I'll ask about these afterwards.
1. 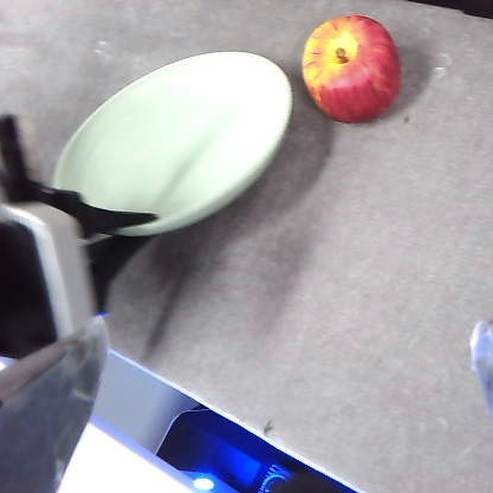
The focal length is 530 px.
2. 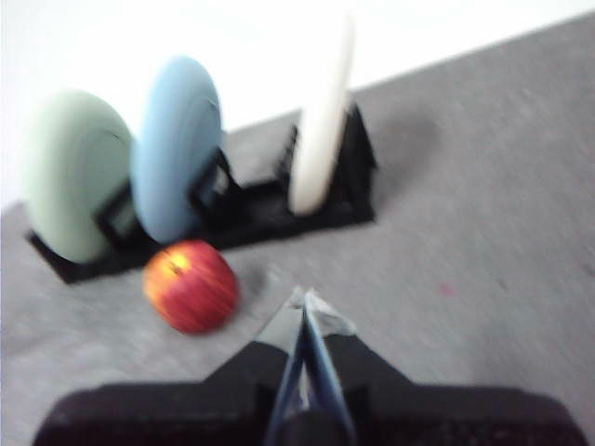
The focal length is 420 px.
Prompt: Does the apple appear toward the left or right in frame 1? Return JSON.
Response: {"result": "right"}

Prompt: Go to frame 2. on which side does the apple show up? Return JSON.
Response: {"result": "left"}

